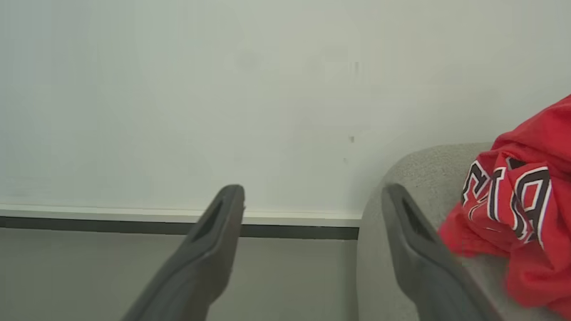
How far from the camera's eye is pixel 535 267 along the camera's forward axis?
0.660 feet

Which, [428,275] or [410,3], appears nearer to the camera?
[428,275]

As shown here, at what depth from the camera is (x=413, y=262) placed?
7.7 cm

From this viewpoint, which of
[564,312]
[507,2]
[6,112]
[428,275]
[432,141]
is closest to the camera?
[428,275]

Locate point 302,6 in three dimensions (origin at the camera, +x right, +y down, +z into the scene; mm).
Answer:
(24, -205, 470)

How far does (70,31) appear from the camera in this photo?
1.766ft

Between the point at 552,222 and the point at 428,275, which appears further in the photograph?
the point at 552,222

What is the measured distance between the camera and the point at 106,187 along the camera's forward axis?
0.703 meters

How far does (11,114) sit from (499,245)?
2.489ft

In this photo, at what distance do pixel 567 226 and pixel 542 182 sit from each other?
0.032 m

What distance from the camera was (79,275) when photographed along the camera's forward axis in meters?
0.698

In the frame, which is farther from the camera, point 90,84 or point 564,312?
point 90,84

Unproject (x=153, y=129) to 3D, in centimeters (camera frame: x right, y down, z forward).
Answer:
(-22.0, -5.1, 61.3)

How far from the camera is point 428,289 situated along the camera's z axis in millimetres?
70

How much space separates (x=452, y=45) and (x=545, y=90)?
165 mm

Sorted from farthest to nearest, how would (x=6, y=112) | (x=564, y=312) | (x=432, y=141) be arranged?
(x=6, y=112), (x=432, y=141), (x=564, y=312)

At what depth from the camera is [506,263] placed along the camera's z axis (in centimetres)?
25.3

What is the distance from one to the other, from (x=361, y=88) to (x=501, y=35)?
0.202 m

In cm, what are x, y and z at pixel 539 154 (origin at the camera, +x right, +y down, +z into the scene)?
(17.3, -0.5, 21.5)

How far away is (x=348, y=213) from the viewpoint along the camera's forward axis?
2.164 feet

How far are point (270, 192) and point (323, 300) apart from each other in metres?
0.224

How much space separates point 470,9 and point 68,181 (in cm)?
75.4

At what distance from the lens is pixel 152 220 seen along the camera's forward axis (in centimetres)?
72.1
